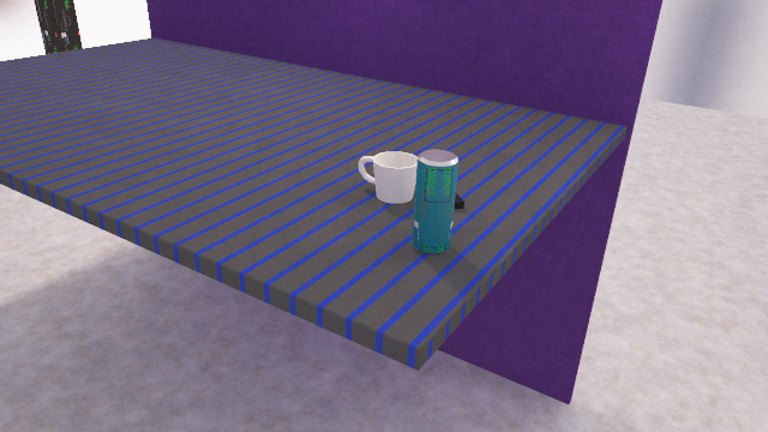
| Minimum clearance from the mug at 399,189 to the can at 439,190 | 109mm |
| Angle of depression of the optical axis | 26 degrees |
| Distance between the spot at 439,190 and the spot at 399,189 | 180mm |
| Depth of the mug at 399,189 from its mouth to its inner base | 58mm |
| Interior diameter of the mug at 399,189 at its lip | 69mm |
